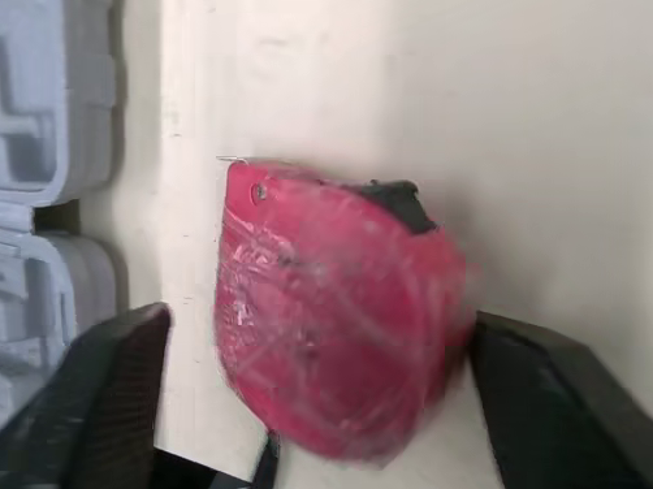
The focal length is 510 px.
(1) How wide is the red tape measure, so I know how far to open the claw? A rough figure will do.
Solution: 2 in.
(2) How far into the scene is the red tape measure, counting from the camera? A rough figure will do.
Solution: 3 in.
